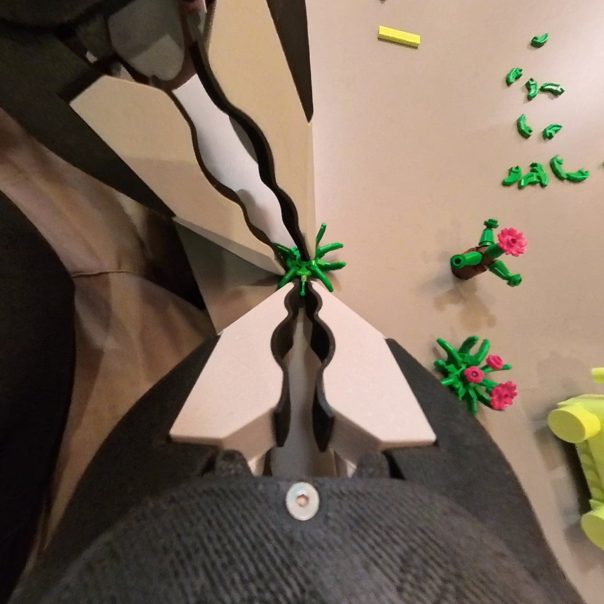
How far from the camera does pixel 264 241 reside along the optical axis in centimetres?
13.2

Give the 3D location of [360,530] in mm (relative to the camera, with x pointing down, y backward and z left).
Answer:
(38, -45, -10)

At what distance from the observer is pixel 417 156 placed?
0.191 m

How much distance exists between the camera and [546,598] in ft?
0.127

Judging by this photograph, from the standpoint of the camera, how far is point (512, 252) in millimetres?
137

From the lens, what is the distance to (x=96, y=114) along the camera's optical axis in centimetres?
8.5

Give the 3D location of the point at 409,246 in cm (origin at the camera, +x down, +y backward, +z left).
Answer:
(-3.4, -17.3, -6.6)

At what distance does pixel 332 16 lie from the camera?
0.211 metres

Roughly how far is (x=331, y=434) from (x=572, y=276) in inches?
8.26

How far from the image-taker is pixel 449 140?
0.197m

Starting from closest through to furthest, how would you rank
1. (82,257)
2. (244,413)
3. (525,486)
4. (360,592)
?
(360,592) < (244,413) < (525,486) < (82,257)

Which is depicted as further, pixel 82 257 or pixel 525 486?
pixel 82 257

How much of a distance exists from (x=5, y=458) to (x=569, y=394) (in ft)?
0.878

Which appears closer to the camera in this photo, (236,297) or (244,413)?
(244,413)

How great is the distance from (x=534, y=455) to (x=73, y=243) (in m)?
0.301

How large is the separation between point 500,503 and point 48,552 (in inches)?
3.18

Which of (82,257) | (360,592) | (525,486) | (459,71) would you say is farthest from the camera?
(459,71)

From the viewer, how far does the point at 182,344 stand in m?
0.185

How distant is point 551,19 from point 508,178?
0.182 metres

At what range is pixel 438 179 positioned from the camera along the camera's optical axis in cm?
18.8

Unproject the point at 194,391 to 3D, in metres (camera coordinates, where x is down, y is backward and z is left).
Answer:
(0.024, -0.075, 0.029)

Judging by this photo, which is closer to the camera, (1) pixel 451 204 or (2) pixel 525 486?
(2) pixel 525 486

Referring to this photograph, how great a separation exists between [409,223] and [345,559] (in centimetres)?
17.3
